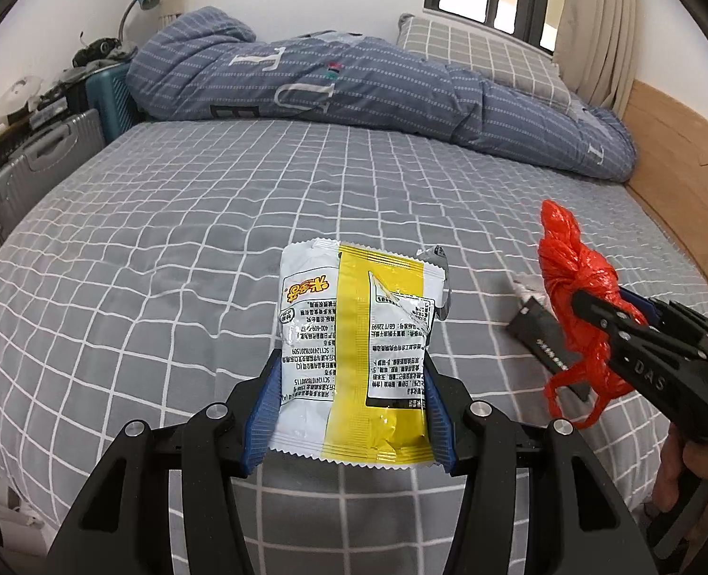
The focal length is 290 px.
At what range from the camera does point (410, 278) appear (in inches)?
5.36

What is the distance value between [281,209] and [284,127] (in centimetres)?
42.0

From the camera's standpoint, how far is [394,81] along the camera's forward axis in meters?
0.570

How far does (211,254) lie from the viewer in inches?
10.72

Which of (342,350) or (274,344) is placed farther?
(274,344)

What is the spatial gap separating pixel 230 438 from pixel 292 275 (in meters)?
0.075

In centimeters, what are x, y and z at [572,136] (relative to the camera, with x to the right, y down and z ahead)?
(69.9, -47.6, 63.2)

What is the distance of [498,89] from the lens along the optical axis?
23.35 inches

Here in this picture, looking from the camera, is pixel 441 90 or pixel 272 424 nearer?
pixel 272 424

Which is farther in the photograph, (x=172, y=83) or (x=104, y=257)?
(x=172, y=83)

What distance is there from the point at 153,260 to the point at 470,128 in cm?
75.8

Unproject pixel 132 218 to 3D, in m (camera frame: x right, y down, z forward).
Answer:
(-0.303, -0.095, 0.306)

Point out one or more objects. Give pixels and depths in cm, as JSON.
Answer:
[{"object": "grey checked bed", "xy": [161, 260], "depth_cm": 25.7}, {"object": "dark wrapper", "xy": [537, 335], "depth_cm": 24.5}, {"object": "snack packet", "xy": [357, 350], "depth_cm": 10.6}]

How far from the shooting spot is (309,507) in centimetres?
13.2

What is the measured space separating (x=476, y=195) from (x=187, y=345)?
49.1cm

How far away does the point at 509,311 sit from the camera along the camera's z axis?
26.9cm

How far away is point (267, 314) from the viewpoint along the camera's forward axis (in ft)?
0.745

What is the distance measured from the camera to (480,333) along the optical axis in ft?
0.815
